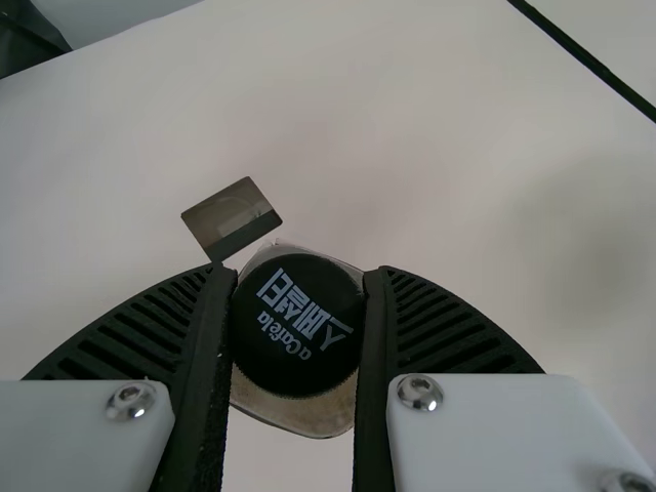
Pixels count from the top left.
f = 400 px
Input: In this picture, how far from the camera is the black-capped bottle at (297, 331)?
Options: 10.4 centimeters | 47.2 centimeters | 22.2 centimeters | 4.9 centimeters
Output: 10.4 centimeters
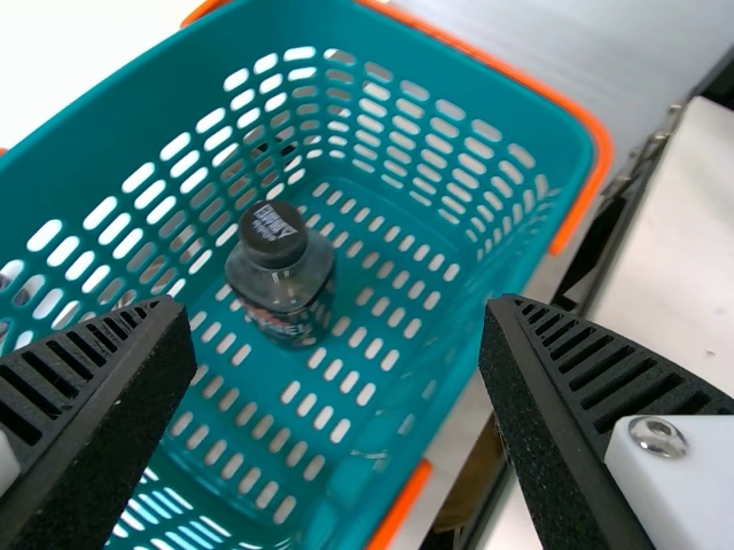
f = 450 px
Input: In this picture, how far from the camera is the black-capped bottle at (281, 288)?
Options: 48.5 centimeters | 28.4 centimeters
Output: 28.4 centimeters
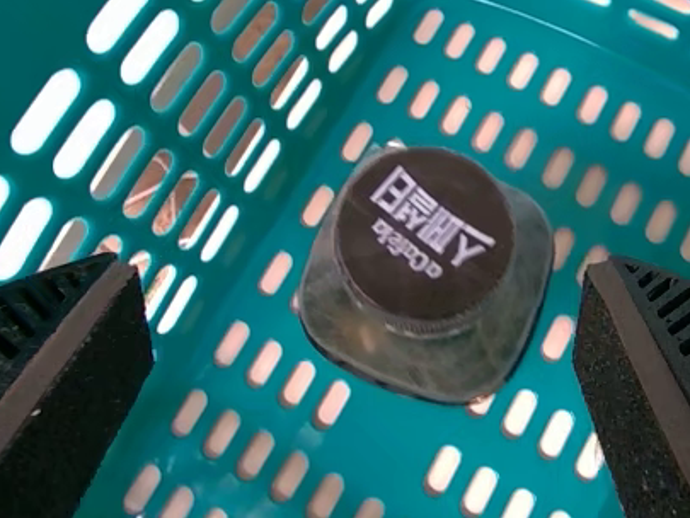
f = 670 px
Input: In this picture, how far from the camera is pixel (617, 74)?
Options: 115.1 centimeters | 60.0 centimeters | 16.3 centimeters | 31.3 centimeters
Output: 31.3 centimeters
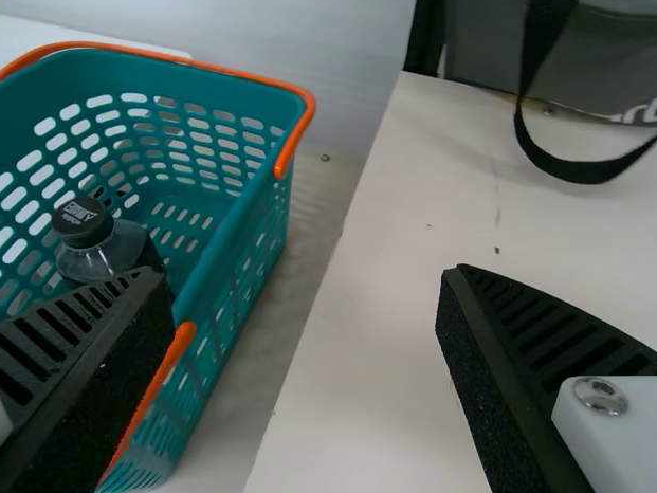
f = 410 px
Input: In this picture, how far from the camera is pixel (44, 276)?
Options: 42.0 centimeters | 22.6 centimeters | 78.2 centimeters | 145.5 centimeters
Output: 42.0 centimeters
